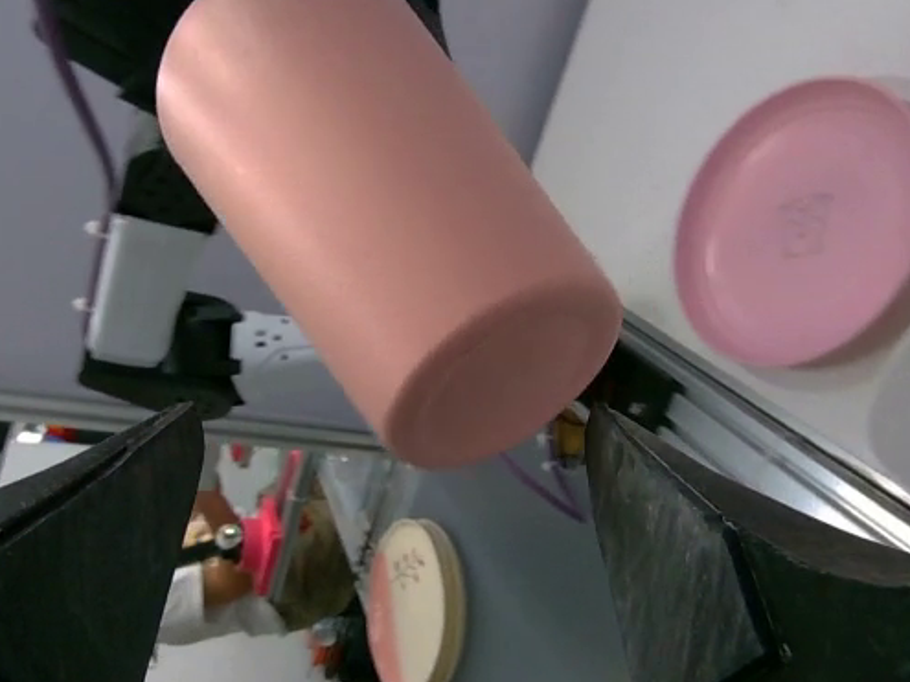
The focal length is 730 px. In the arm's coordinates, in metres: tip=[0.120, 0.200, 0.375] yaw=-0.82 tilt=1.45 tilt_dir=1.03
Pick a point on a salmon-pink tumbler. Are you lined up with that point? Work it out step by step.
Salmon-pink tumbler: pixel (352, 162)
Going straight down, the gripper lands at: (401, 419)
Gap right in the picture ≈ 0.009 m (measured in the arm's xy plane; from this camera angle, the point appears left of the landing spot)
Gap up in the picture ≈ 0.053 m
Picture right, in the arm's axes = (cos(yaw), sin(yaw)) = (cos(-0.82), sin(-0.82)) = (0.682, -0.731)
Picture up, in the arm's axes = (-sin(yaw), cos(yaw)) = (0.731, 0.682)
Move = gap right × picture right + gap up × picture up = 0.009 × (0.682, -0.731) + 0.053 × (0.731, 0.682) = (0.045, 0.030) m
New position = tip + move = (0.120, 0.200) + (0.045, 0.030) = (0.165, 0.230) m
Length of the move = √(0.045² + 0.030²) = 0.054 m
Lined up (within 0.02 m)? 0.054 ≥ 0.02, so no
